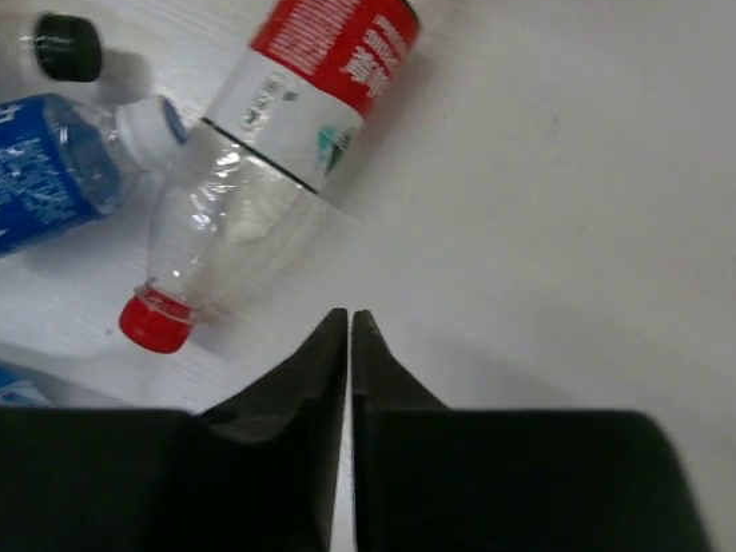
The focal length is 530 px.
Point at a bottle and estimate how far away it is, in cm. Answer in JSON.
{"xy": [291, 107], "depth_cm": 21.6}
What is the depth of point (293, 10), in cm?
21.7
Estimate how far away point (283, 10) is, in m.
0.220
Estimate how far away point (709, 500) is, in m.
0.281
